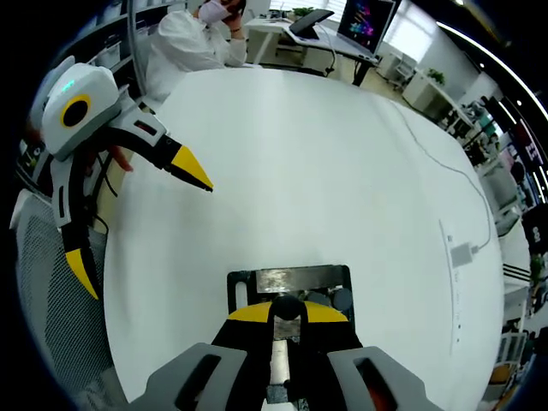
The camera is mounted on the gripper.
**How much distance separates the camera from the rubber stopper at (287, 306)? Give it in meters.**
0.112 meters

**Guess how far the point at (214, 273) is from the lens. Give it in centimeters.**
17.4 centimeters

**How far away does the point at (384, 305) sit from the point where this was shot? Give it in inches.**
7.5 inches

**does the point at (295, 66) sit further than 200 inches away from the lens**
no

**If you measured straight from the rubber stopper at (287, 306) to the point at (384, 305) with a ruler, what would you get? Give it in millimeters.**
161 millimeters

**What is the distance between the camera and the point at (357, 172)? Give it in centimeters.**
26.4 centimeters

